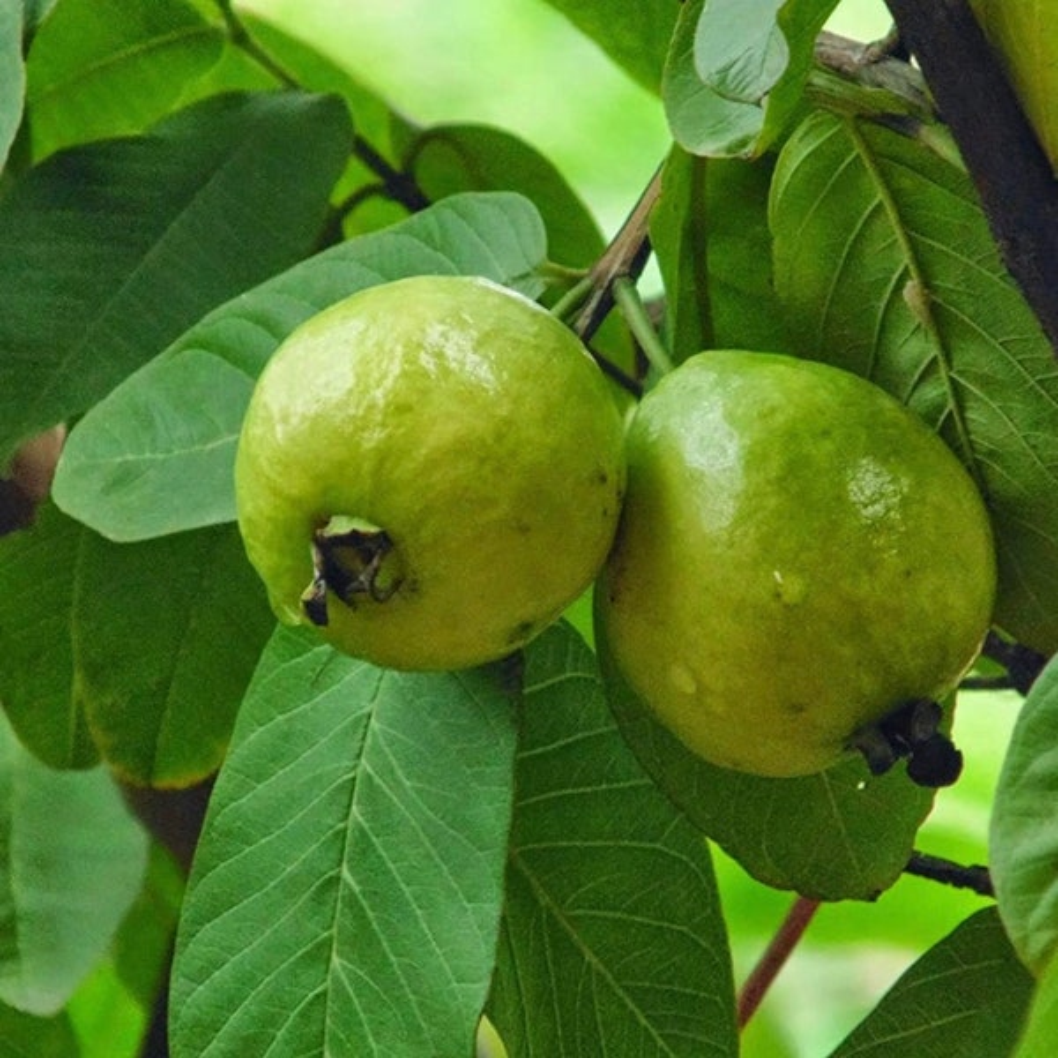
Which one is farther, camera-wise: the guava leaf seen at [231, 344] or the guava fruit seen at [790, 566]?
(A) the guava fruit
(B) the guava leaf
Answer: (B)
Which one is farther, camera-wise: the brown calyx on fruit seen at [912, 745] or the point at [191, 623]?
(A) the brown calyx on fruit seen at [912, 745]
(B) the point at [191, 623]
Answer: (B)
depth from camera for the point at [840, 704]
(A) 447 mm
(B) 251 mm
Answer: (A)
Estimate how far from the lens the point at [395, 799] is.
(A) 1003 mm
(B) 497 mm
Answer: (B)
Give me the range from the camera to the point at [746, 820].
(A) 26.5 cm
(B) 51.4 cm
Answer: (B)
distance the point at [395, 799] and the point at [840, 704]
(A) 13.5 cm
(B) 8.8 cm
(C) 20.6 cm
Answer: (B)
